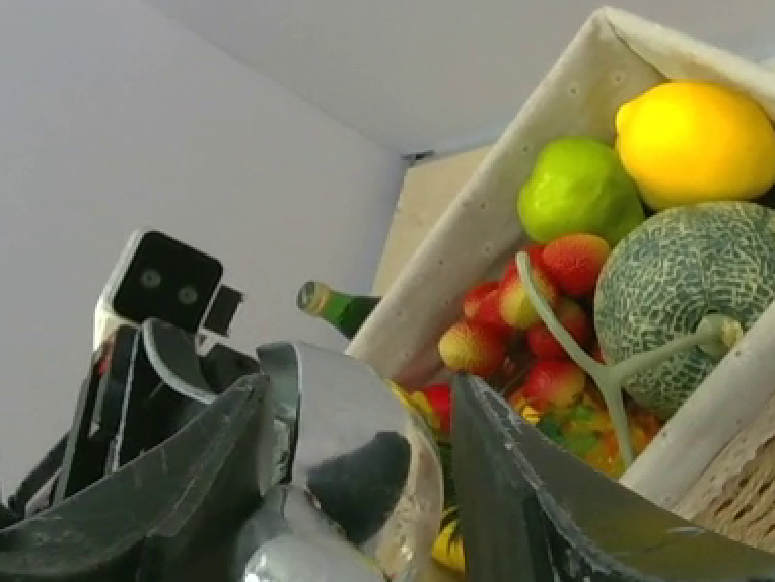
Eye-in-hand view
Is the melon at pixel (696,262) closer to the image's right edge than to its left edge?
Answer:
yes
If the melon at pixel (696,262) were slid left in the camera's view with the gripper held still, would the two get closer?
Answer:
yes
